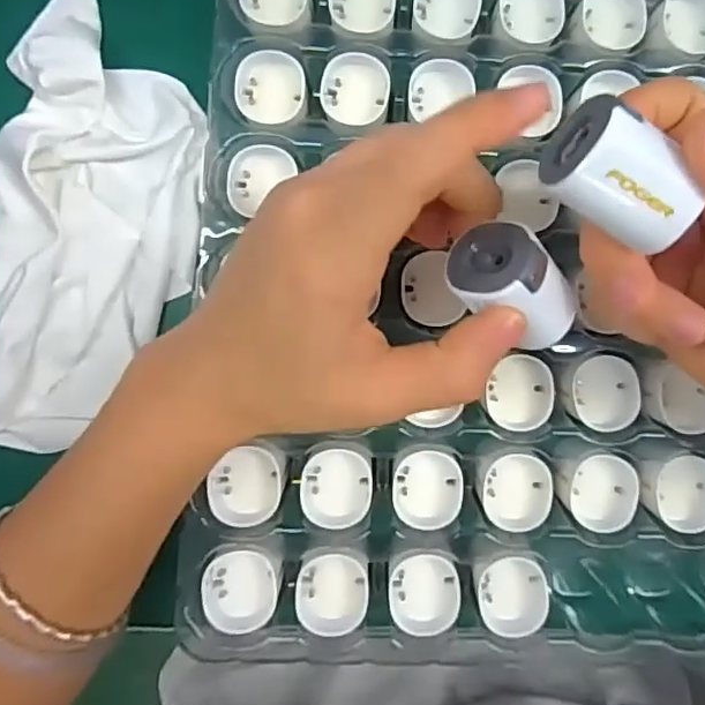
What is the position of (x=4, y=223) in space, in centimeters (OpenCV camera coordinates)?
(-15.0, -6.0, 29.7)

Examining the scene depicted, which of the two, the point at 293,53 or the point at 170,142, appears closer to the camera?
the point at 293,53

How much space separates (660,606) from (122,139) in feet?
1.044

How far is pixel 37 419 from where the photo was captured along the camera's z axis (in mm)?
309

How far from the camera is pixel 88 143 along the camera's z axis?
286mm

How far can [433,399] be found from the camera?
0.188 meters

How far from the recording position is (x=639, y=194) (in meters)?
0.155

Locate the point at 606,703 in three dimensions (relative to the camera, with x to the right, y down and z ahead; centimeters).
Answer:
(13.9, 18.3, 37.2)

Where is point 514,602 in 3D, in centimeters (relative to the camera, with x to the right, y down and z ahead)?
(6.9, 10.0, 28.5)

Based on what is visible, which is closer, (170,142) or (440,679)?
(170,142)

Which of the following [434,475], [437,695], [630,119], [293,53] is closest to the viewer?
[630,119]

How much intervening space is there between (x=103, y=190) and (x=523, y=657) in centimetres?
32.9

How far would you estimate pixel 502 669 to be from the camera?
0.389 m

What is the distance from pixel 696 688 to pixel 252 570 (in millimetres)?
312

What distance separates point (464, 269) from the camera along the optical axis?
195 millimetres

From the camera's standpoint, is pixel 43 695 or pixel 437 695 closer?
pixel 43 695

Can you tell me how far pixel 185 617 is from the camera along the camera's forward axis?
27.6 cm

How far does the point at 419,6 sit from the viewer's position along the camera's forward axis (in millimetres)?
259

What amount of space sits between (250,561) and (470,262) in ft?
0.536

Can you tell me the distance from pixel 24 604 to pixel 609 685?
0.987 feet

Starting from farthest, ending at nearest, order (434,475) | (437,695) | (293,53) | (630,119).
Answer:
(437,695) → (434,475) → (293,53) → (630,119)

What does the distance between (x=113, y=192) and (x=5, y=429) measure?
0.357 feet

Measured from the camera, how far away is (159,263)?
0.296m
